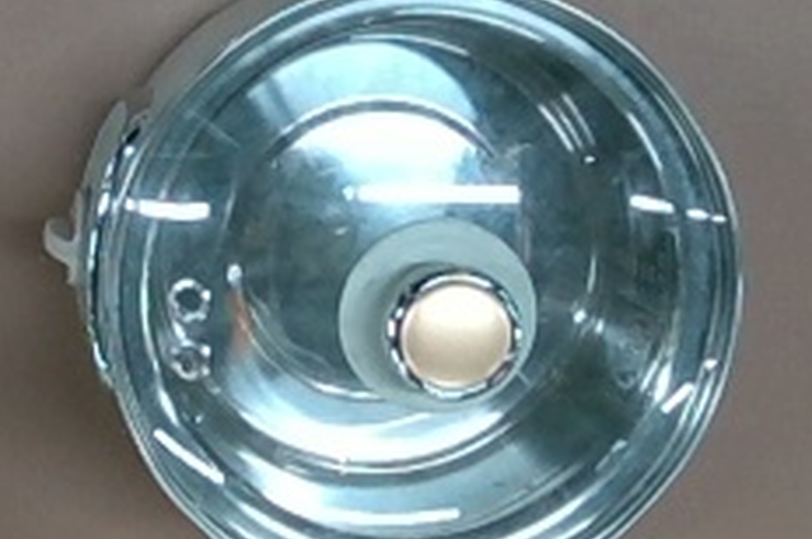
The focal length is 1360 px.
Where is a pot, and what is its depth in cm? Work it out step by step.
Pixel: (400, 239)
Opposite edges: (147, 457), (680, 101)
Size in the image = √((680 - 147)² + (457 - 101)²) = 641 px
Actual size ≈ 24.1 cm
Depth = focal length × actual size / size in the image = 1360 × 24.1 / 641 = 51.1 cm
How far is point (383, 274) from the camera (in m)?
0.47
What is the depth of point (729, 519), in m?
0.66
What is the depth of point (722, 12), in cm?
63.4
